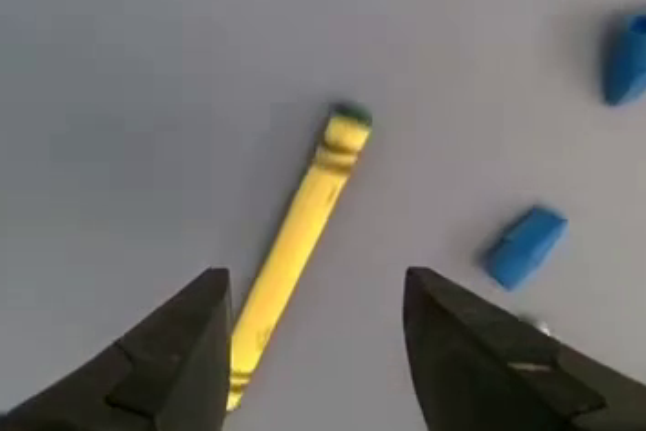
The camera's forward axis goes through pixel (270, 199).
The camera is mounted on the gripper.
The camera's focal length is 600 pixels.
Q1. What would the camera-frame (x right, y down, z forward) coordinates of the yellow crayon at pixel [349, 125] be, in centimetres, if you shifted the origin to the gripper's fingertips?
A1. (0.7, -3.3, 1.8)

